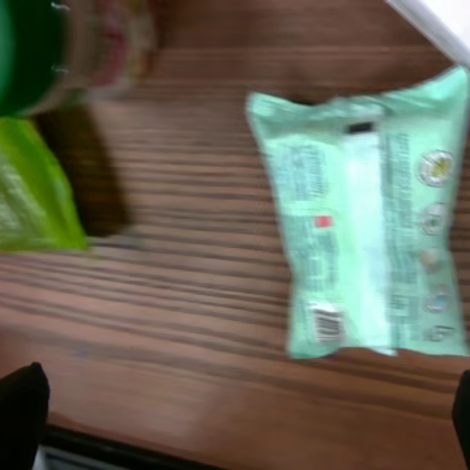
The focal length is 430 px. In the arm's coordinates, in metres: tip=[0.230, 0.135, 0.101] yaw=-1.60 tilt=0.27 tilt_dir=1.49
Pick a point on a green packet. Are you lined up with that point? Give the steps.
Green packet: pixel (363, 152)
Going straight down, the gripper lands at: (310, 234)
Gap right in the picture ≈ 0.018 m
Gap up in the picture ≈ 0.036 m
Picture right, in the arm's axes = (cos(yaw), sin(yaw)) = (cos(-1.60), sin(-1.60)) = (-0.029, -1.000)
Picture up, in the arm's axes = (-sin(yaw), cos(yaw)) = (1.000, -0.029)
Move = gap right * picture right + gap up * picture up = 0.018 * (-0.029, -1.000) + 0.036 * (1.000, -0.029) = (0.035, -0.019) m
Target = tip + move = (0.230, 0.135) + (0.035, -0.019) = (0.265, 0.116) m
Distance to move = sqrt(0.035^2 + (-0.019)^2) = 0.040 m
Lined up (within 0.02 m)? 0.040 >= 0.02, so no
